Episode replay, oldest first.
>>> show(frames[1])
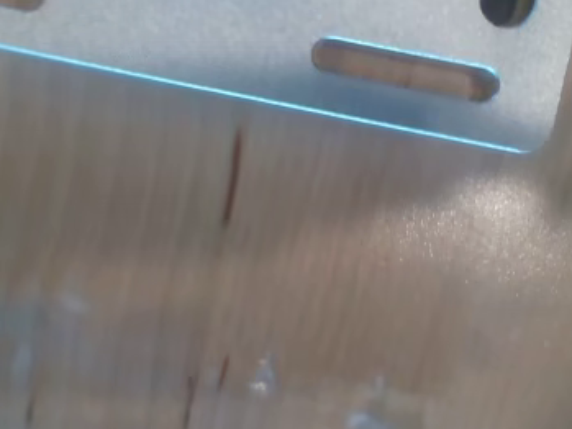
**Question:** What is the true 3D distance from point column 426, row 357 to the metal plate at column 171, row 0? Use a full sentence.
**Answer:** Point column 426, row 357 and the metal plate at column 171, row 0 are 7.4 cm apart.

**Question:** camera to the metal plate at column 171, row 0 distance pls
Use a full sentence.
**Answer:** From the lens, the metal plate at column 171, row 0 is about 16.2 cm away.

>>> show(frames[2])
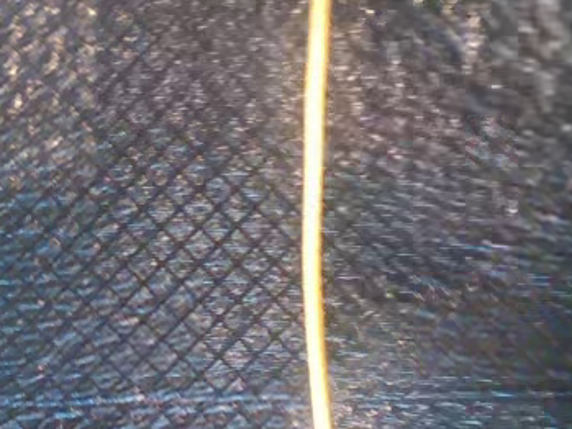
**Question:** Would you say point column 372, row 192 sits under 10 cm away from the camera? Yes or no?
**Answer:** no

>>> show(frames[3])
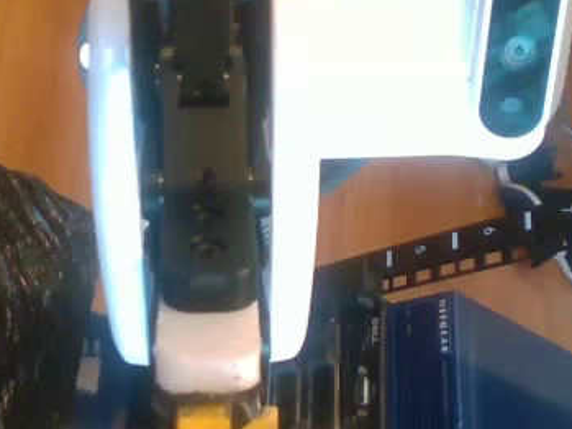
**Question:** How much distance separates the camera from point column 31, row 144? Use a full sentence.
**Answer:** Point column 31, row 144 has a depth from the camera of 179.6 cm.

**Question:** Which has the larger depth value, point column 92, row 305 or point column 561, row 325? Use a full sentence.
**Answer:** Comparing point column 561, row 325 and point column 92, row 305, the more distant object is point column 561, row 325.

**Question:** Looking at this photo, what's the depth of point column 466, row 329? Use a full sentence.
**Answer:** The range from the camera to point column 466, row 329 is 56.0 cm.

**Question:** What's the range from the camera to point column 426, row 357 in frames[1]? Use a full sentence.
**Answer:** Seen from the camera, point column 426, row 357 in frames[1] lies at a depth of 17.3 cm.

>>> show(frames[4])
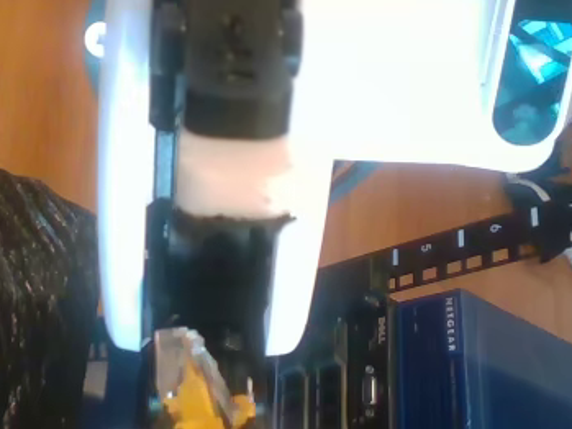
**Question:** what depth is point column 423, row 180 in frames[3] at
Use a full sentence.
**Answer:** The distance from the camera to point column 423, row 180 in frames[3] comes out to 265.7 cm.

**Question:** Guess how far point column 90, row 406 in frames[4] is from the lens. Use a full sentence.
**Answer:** The scene depth at point column 90, row 406 in frames[4] is 61.4 cm.

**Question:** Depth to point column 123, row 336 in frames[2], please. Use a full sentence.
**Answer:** Point column 123, row 336 in frames[2] appears at a camera distance of 33.1 cm.

